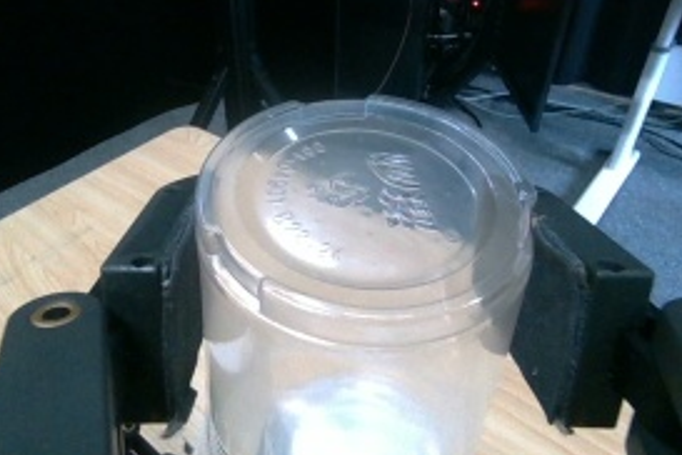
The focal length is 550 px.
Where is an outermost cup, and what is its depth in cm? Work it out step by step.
Position in the image: (363, 201)
Endpoints: (203, 294), (520, 294)
Apparent size = 520 - 203 = 317 px
Physical size: about 4.8 cm
Distance = focal length * physical size / apparent size = 550 * 4.8 / 317 = 8.3 cm
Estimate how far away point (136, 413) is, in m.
0.079
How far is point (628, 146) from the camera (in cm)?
150.7
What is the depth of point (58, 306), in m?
0.072
